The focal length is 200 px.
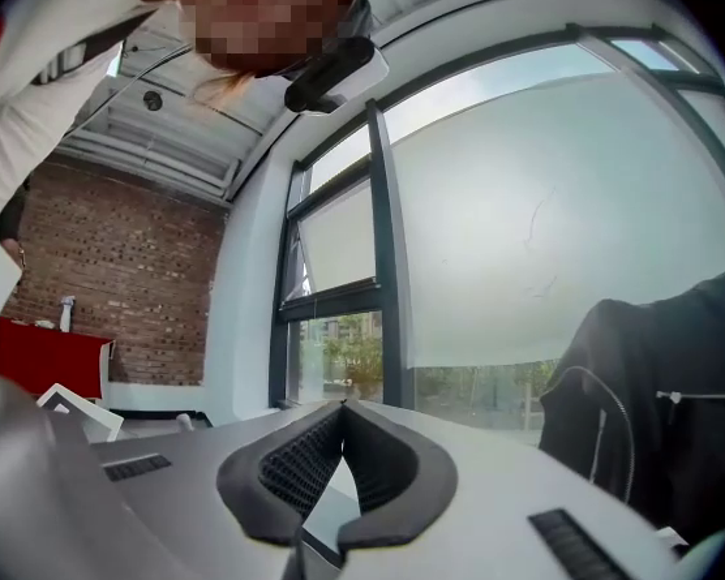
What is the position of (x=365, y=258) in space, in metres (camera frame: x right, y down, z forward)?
(0.018, -0.168, 1.052)

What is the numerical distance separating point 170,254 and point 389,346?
2.46m

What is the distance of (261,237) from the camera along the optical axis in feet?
4.61

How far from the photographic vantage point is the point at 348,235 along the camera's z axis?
118.1cm

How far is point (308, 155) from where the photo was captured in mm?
1775

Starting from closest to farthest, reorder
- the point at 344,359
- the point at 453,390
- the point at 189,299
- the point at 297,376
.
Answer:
the point at 453,390 < the point at 344,359 < the point at 297,376 < the point at 189,299

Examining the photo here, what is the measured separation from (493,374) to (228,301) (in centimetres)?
173.7

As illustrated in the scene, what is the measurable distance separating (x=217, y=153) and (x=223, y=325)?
6.991 feet

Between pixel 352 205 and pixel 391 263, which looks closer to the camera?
pixel 391 263

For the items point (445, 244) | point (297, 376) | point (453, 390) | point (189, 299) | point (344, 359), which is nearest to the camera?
point (453, 390)

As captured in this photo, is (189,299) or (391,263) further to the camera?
(189,299)

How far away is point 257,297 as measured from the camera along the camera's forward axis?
1.30 metres

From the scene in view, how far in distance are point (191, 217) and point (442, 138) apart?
105.80 inches

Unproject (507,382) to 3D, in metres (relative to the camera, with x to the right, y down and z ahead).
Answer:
(0.506, 0.309, 0.561)

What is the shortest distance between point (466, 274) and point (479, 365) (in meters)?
0.34

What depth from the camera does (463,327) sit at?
687 millimetres

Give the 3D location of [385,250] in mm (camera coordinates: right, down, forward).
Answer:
(102, -173, 867)

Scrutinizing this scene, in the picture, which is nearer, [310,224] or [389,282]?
[389,282]

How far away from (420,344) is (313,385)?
2.501 feet

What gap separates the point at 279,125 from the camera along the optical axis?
1.50 metres

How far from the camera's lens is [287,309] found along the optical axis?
4.297ft

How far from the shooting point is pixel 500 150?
695 mm

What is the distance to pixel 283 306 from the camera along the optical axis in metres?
1.34
